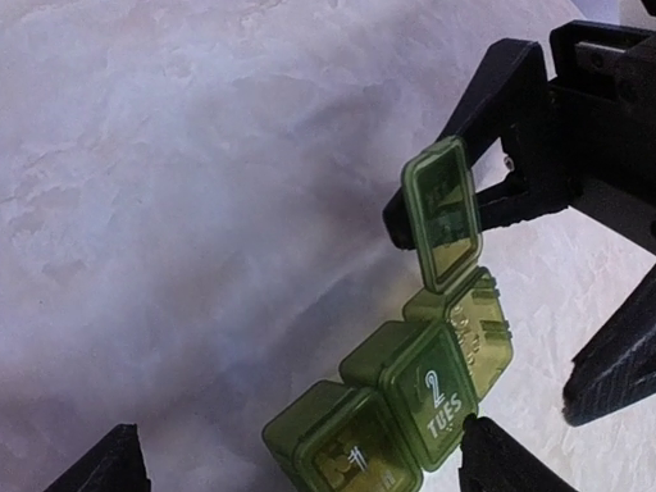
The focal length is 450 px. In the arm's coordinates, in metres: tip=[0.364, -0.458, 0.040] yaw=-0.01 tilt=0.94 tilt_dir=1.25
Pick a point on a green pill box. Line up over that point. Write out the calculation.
Green pill box: at (400, 409)
Going straight down, the gripper lands at: (302, 447)
Gap right in the image ~ 0.027 m
Gap up in the image ~ 0.007 m
Image right, in the arm's axes = (cos(yaw), sin(yaw)) = (cos(-0.01), sin(-0.01)) = (1.000, -0.010)
Image up, in the arm's axes = (-sin(yaw), cos(yaw)) = (0.010, 1.000)
Move = gap right * image right + gap up * image up = 0.027 * (1.000, -0.010) + 0.007 * (0.010, 1.000) = (0.027, 0.007) m
New position = tip + move = (0.364, -0.458) + (0.027, 0.007) = (0.391, -0.451) m
Length of the move = sqrt(0.027**2 + 0.007**2) = 0.028 m
Already lined up (within 0.02 m)? 0.028 >= 0.02, so no
